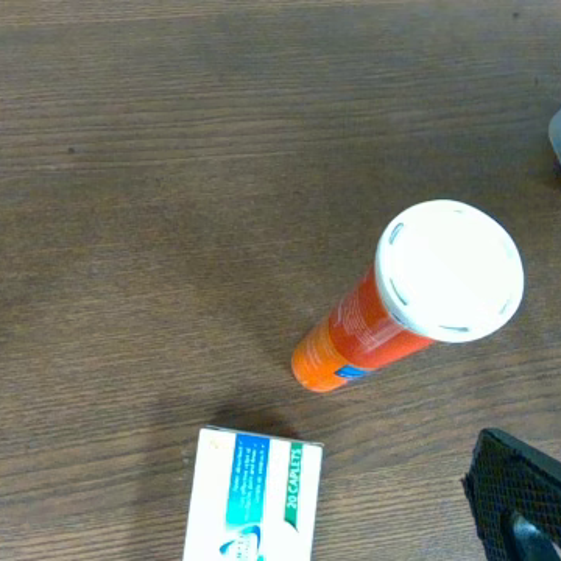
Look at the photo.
three-part fingertip move to the box at (254, 490) (mm) = right: 10, down: 89, forward: 72
the white cap left or right of hand = right
gripper-frame up/down to the white cap (mm) = up: 24
remaining stroke from fingertips to the white cap (mm) = 36
